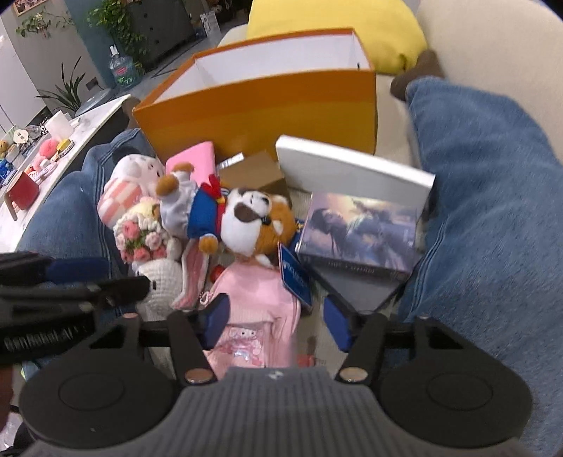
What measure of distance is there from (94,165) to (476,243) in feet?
1.312

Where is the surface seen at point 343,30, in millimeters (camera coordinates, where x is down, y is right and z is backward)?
(-323, 102, -307)

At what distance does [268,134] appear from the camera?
28.4cm

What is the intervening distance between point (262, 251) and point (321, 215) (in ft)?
0.170

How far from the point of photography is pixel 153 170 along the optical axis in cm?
27.4

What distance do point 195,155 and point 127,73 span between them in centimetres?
258.7

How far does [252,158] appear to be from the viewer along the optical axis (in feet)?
0.858

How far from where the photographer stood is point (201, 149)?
11.26 inches

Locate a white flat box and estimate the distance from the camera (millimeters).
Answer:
[352, 168], 222 millimeters

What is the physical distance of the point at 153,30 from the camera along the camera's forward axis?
74.78 inches

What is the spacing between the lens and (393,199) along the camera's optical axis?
0.229 m

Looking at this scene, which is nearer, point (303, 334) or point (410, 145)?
point (303, 334)

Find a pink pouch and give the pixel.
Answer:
[260, 309]

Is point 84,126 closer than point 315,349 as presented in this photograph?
No

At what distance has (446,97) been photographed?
0.233 m

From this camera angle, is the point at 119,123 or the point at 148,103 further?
the point at 119,123

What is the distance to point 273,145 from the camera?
0.976ft

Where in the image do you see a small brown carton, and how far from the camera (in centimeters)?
[253,172], 24.8 centimeters

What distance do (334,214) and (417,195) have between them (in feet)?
0.271

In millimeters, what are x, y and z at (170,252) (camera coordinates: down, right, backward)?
(15, -95, -216)

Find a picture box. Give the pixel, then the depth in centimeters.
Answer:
[358, 231], 18.0 centimeters

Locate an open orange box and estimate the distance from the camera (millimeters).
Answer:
[267,102], 247 millimeters

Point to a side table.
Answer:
[51, 182]
